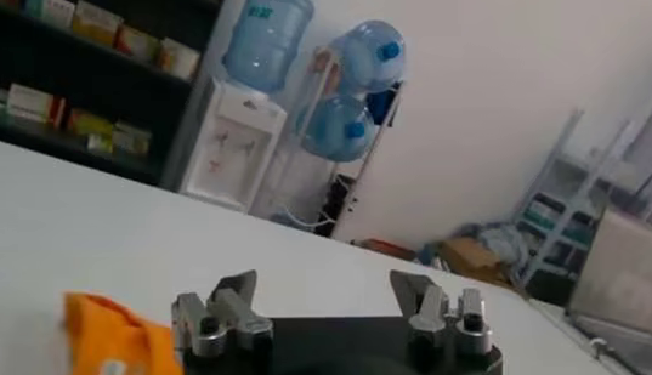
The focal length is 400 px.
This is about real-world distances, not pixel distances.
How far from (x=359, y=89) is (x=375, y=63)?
124 millimetres

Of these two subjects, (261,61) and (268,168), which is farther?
(268,168)

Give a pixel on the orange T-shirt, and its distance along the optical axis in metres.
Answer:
(118, 348), 0.269 metres

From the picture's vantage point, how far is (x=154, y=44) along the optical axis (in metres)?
1.566

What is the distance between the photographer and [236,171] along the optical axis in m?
1.600

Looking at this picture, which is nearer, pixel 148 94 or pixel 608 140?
pixel 148 94

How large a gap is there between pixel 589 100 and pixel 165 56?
2.458 meters

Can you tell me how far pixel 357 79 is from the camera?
158.3cm

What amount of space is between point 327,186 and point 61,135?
48.48 inches

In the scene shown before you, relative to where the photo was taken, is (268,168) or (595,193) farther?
(595,193)

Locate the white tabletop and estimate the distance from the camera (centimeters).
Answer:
[28,227], 37.7 centimeters

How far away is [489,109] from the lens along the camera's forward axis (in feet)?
7.543

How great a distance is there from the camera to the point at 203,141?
1478 millimetres

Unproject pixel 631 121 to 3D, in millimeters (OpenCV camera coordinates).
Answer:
(1829, -392, 2440)

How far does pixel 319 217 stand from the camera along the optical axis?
212.1cm

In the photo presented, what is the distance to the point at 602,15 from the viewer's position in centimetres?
229.8

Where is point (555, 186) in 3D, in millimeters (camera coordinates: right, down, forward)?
(1488, -8, 2639)

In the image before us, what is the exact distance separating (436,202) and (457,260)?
0.360 meters

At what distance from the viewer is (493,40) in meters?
2.134
